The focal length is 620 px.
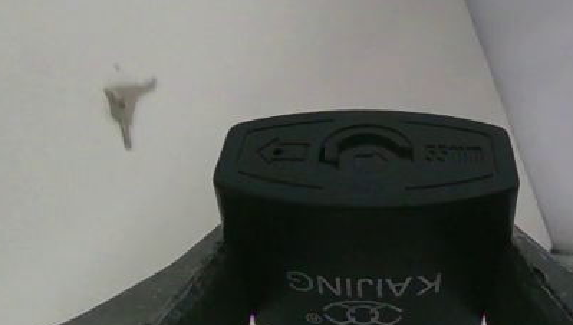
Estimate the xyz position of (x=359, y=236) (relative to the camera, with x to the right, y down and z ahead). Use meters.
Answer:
(0.013, 0.013, 0.111)

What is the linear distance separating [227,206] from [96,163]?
0.309 m

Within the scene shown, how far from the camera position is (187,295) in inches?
3.85

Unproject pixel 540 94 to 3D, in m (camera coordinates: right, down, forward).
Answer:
(0.277, -0.074, 0.643)

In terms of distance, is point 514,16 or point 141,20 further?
point 514,16

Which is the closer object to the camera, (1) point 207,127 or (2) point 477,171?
(2) point 477,171

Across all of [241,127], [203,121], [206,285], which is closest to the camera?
[206,285]

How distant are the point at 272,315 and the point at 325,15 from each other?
0.420 metres

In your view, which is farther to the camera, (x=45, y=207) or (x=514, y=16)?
(x=514, y=16)

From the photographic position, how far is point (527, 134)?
0.685 meters

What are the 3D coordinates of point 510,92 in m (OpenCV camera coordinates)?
(0.252, -0.078, 0.669)

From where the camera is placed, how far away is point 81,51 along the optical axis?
15.78 inches

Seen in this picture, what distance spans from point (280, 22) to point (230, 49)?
2.10 inches

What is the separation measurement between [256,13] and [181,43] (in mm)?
69

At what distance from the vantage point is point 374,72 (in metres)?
0.555

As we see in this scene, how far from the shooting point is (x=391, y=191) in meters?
0.107

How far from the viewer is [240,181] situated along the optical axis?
0.376ft

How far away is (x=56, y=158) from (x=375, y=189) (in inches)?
12.72

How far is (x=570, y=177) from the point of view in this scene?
26.60 inches

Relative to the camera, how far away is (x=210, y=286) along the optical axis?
105 mm

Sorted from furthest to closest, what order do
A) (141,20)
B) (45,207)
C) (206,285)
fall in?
(141,20) > (45,207) > (206,285)

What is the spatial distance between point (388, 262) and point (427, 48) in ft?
1.698

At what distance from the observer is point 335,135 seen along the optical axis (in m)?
0.120
